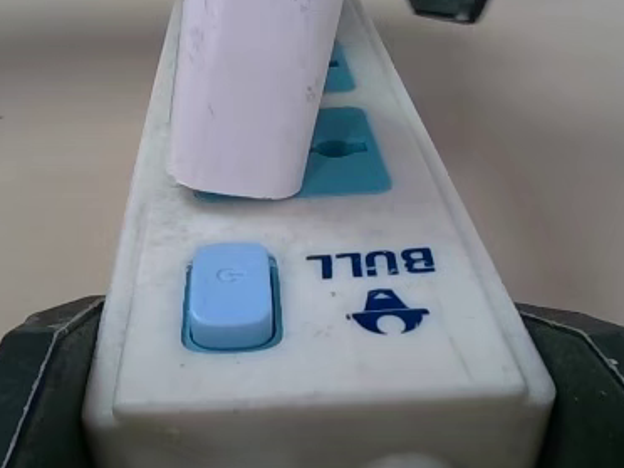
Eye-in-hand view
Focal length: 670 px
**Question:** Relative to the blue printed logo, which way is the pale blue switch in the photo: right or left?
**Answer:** Left

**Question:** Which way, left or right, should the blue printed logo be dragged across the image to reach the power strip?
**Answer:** Left

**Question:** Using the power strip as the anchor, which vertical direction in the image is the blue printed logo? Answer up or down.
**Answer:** Up

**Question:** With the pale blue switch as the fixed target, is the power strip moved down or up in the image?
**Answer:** Up

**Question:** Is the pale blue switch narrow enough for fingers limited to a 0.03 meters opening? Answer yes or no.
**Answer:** Yes

